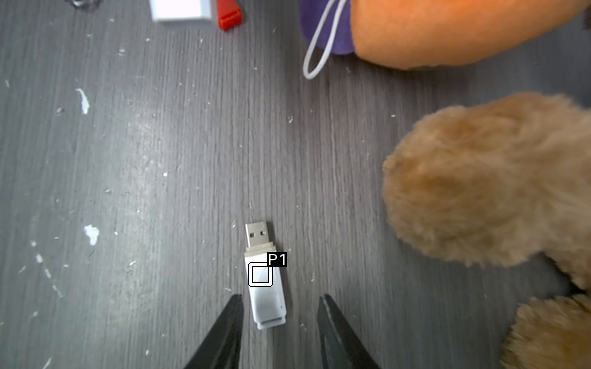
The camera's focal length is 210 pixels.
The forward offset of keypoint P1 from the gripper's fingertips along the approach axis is 0.018 m.
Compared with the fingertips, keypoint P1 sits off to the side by 0.014 m to the left.
